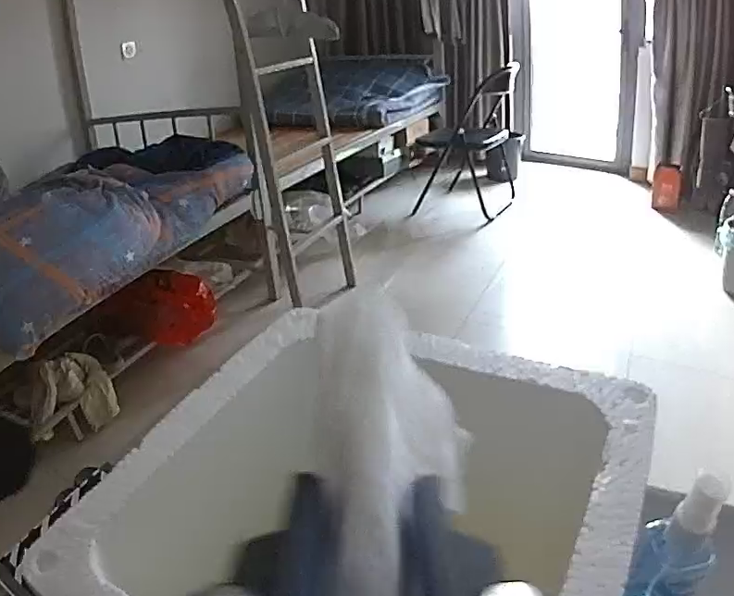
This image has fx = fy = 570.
(1) What's the distance to the white soft wad from the camera position, in centimetres?
Solution: 10
